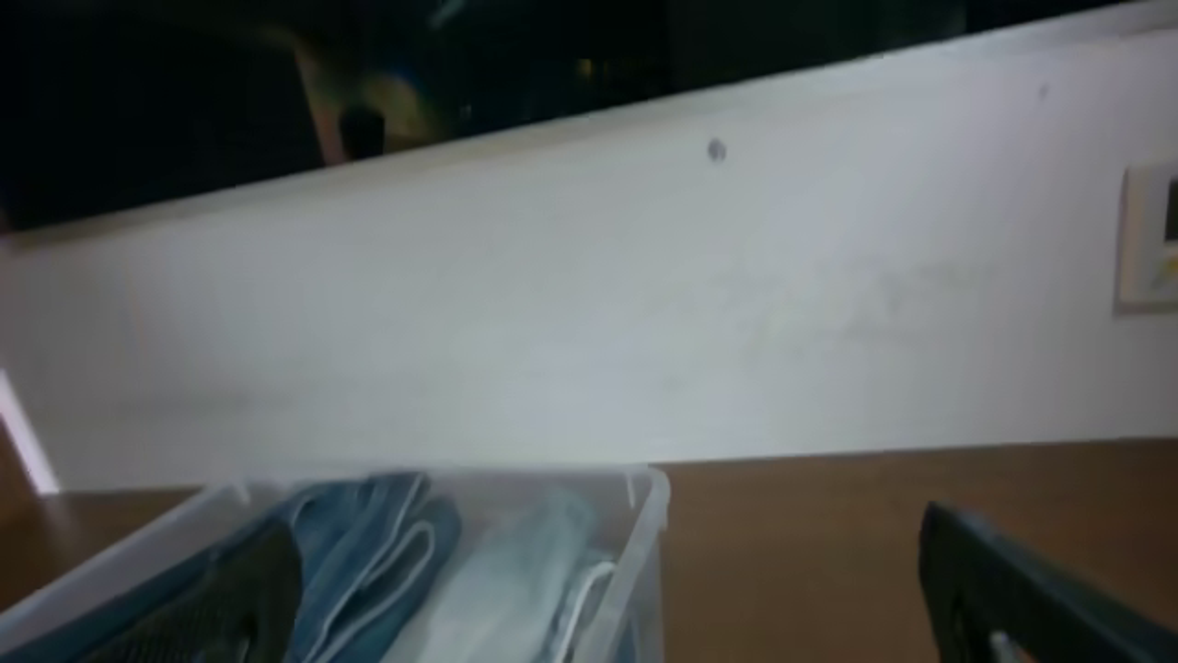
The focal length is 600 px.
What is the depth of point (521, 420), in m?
0.72
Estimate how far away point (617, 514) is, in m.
0.39
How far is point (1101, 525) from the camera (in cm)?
46.9
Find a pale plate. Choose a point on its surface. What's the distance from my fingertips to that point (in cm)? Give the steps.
Where the fingertips would meet: pixel (582, 548), depth ≈ 9.5 cm
Pale plate: pixel (1149, 234), depth ≈ 51.3 cm
Ahead = object depth - fingertip depth = 51.3 - 9.5 = 41.8 cm
Right of the fingertips ≈ 49.0 cm
Down from the fingertips ≈ -11.7 cm
Distance = √(ahead² + right² + down²) = √(41.8² + 49.0² + (-11.7)²) = 65.5 cm
